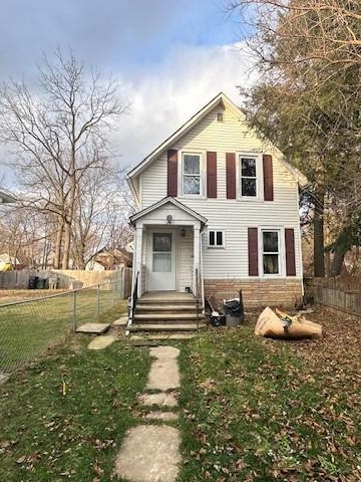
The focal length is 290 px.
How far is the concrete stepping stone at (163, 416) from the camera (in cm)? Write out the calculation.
Endpoints: (144, 416), (178, 417)
Real size ~ 37.9 cm
Size in pixels = sqrt((178 - 144)**2 + (417 - 416)**2) = 34 px
Distance = focal length * real size / size in pixels = 290 * 37.9 / 34 = 323.3 cm
